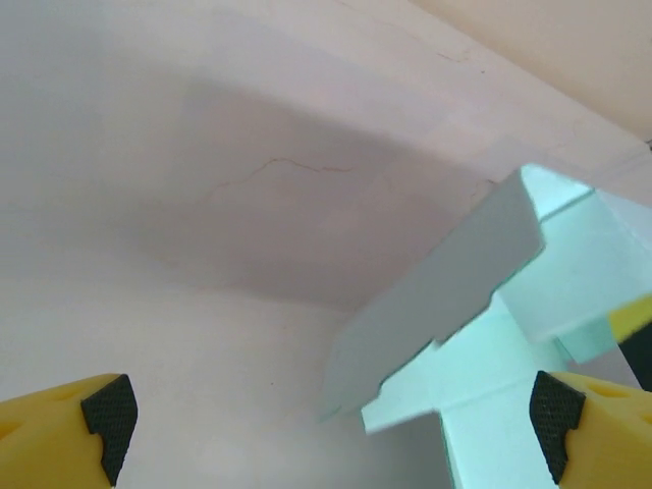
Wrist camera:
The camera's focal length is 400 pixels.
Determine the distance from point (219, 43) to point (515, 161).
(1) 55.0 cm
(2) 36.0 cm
(2) 36.0 cm
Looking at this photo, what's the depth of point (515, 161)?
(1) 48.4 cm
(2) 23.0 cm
(1) 48.4 cm
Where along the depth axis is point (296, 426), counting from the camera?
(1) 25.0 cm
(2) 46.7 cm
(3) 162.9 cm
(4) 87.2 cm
(1) 25.0 cm
